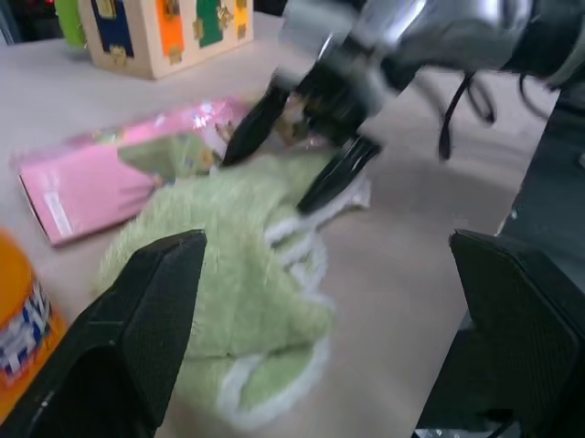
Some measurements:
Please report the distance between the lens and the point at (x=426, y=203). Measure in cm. 28.0
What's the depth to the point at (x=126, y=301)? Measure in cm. 6.4
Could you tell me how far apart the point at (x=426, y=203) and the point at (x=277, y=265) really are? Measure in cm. 16.2
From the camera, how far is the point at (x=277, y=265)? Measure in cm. 16.8
